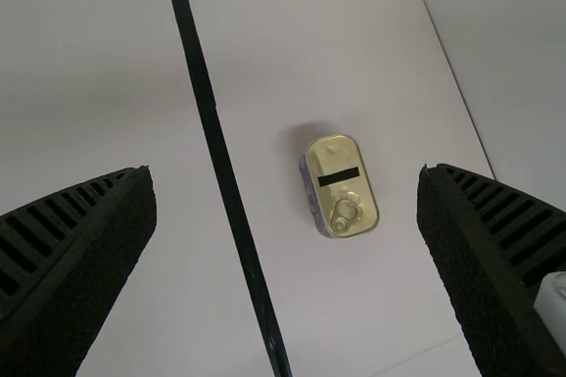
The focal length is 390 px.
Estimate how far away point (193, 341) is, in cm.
35.2
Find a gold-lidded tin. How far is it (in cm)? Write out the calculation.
Position in the image: (343, 205)
Opposite edges: (322, 138), (352, 236)
Size in pixels = √((352 - 322)² + (236 - 138)²) = 102 px
Physical size ≈ 9.8 cm
Distance = focal length × physical size / size in pixels = 390 × 9.8 / 102 = 37.5 cm
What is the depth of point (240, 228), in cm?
38.8
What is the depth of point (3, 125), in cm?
36.2
